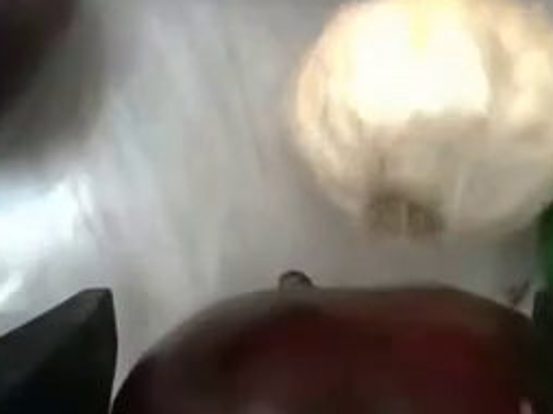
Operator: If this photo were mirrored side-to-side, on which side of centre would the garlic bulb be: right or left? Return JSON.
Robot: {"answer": "left"}
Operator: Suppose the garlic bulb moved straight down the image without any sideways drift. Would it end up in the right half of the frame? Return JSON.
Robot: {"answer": "yes"}
